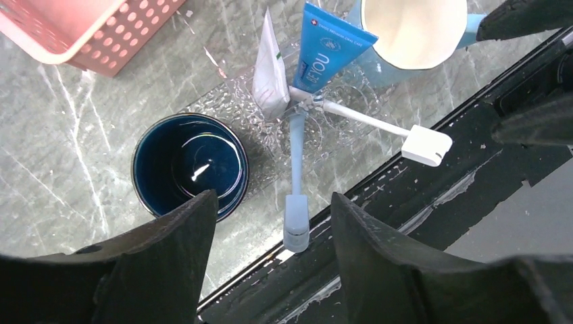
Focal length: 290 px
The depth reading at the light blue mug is 25.8cm.
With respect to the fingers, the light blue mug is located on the right.
